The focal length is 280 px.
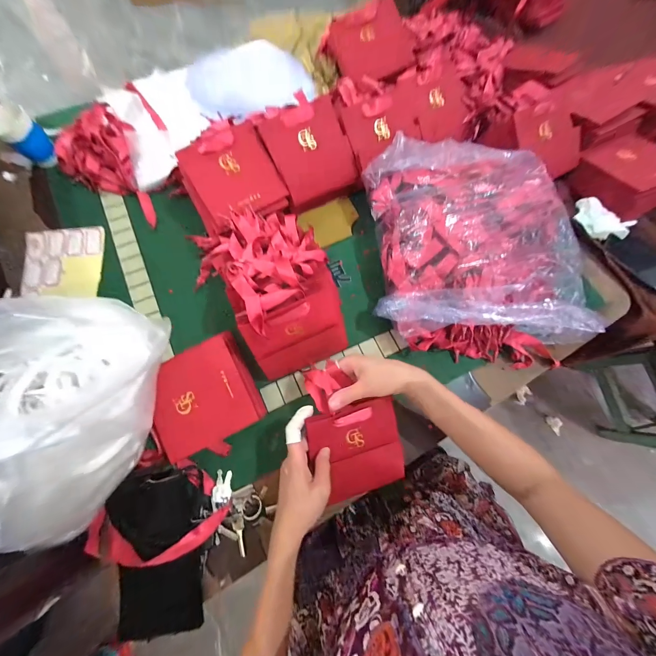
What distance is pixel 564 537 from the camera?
31.0cm

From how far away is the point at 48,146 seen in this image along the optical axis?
1.765 feet

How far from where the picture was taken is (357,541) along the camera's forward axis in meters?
0.437

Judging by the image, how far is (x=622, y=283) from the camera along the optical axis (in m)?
0.534

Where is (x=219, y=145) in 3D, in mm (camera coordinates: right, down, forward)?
(-183, -305, 475)

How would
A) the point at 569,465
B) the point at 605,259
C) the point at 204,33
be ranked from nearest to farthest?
the point at 605,259, the point at 569,465, the point at 204,33

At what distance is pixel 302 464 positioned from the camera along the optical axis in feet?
1.177

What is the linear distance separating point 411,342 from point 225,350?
296mm

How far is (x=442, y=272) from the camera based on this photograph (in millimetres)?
437

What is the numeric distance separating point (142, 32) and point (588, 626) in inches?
92.94

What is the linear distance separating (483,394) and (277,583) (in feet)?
1.304

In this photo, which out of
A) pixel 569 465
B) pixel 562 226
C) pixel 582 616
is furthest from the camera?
pixel 569 465

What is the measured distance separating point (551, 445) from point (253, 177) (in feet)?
3.799

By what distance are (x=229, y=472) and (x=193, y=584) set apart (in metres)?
0.142

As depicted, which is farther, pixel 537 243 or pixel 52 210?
pixel 52 210

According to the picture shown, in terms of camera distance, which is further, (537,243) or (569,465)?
(569,465)

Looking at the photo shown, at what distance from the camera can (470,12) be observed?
761 millimetres

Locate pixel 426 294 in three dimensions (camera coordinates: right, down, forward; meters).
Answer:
(0.154, -0.052, 0.443)

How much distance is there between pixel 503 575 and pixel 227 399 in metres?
0.373

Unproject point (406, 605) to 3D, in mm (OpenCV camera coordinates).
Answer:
(74, 264, 269)

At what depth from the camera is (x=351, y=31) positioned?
601 millimetres

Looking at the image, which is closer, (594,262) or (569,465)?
(594,262)

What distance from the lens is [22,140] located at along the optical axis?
51.4 centimetres
